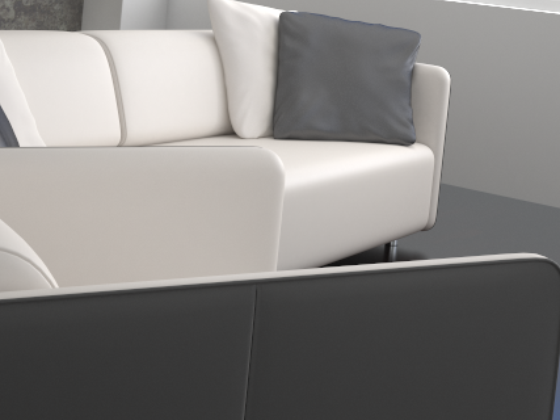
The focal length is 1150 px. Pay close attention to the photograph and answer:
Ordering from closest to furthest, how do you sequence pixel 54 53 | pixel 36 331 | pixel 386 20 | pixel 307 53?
1. pixel 36 331
2. pixel 54 53
3. pixel 307 53
4. pixel 386 20

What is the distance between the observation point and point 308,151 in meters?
3.76

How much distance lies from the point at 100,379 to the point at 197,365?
0.11 metres

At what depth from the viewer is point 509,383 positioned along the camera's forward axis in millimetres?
1479

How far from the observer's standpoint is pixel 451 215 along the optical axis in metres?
4.83

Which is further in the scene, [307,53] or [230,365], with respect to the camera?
[307,53]

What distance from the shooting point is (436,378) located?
1.41m

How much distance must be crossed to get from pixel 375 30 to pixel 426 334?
2899 millimetres

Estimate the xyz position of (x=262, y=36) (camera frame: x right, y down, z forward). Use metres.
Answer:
(-0.06, -0.61, 4.07)

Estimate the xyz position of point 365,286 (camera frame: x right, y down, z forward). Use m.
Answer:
(0.10, 0.09, 1.33)

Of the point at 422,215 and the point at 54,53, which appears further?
the point at 422,215

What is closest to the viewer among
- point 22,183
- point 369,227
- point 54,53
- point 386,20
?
point 22,183

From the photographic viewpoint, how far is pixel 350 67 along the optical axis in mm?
4087

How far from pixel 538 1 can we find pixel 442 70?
1.43m

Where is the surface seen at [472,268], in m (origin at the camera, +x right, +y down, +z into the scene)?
(0.23, 0.07, 1.41)

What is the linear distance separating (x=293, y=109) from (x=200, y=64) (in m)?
0.36

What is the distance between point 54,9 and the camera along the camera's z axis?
6.10 m

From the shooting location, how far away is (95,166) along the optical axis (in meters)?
1.90

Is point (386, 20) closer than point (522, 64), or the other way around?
point (522, 64)

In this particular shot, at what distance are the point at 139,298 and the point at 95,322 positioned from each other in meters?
0.05

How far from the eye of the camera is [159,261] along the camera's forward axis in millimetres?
1994

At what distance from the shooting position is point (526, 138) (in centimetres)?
524

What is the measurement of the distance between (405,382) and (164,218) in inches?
27.8
